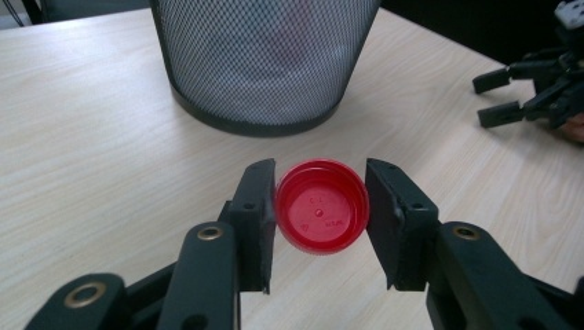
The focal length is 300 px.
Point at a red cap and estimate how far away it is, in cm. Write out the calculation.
Pixel: (321, 193)
Edges: (322, 160), (322, 253)
Size in the image = 253 - 160 = 93 px
Actual size: about 2.9 cm
Depth = focal length * actual size / size in the image = 300 * 2.9 / 93 = 9.4 cm
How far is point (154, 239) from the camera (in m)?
0.195
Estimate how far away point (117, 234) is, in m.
0.194
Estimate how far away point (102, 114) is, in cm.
26.4
